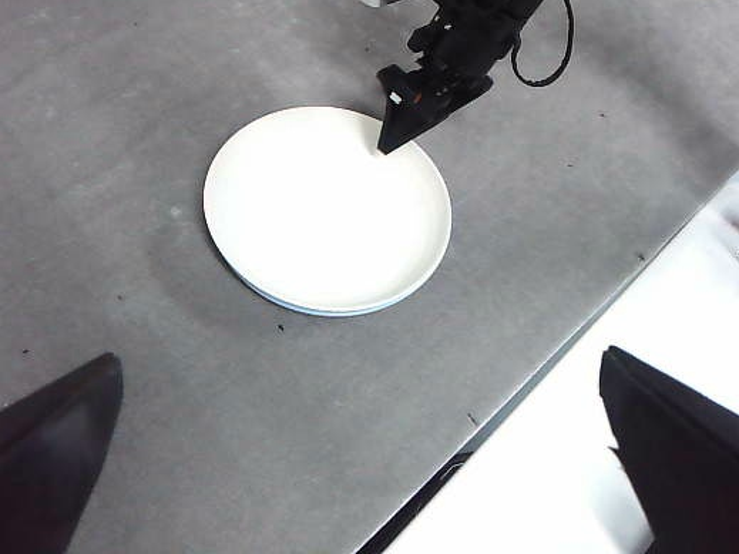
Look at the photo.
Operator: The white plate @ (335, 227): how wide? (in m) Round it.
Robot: Around 0.21 m across.
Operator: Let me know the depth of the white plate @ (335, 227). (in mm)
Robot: 537 mm or so.
